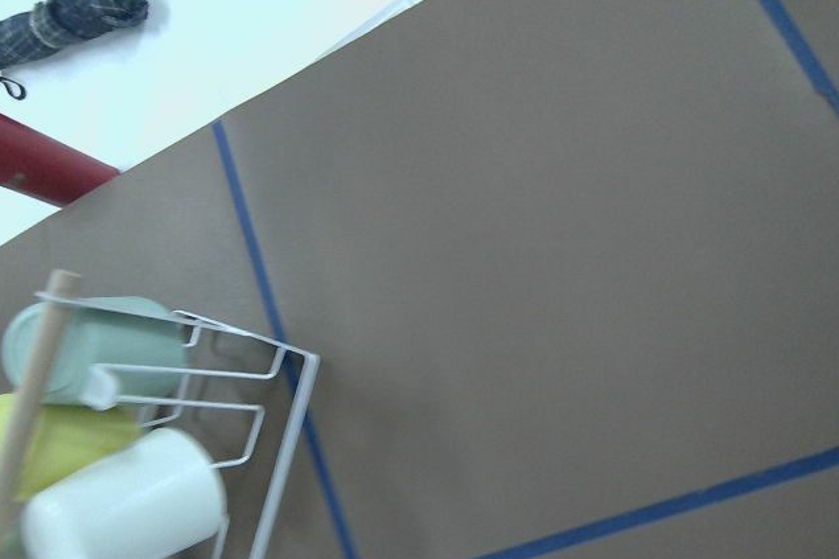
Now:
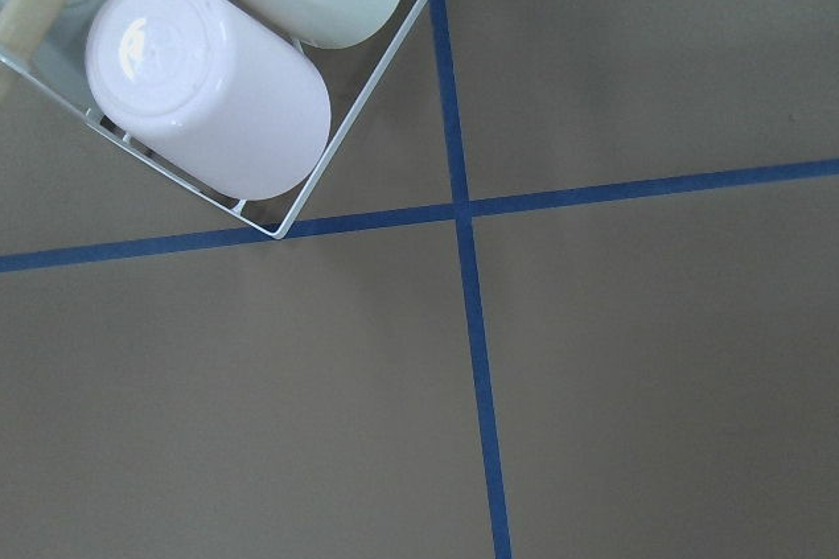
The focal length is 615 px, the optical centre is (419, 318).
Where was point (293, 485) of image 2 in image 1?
out of view
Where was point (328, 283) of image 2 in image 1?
out of view
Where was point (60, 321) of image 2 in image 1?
out of view
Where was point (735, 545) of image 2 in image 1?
out of view
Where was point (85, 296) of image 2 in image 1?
out of view
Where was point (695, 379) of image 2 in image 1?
out of view
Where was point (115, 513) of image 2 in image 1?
out of view
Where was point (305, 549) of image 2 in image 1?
out of view
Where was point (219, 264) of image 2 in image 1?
out of view
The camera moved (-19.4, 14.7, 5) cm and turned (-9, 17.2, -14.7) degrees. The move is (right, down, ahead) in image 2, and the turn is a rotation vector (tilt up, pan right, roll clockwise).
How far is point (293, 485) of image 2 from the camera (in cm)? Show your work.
In image 1: out of view, so can't triangulate
Estimated depth ≈ 36.8 cm
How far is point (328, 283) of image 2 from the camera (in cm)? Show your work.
In image 1: out of view, so can't triangulate
Estimated depth ≈ 37.1 cm
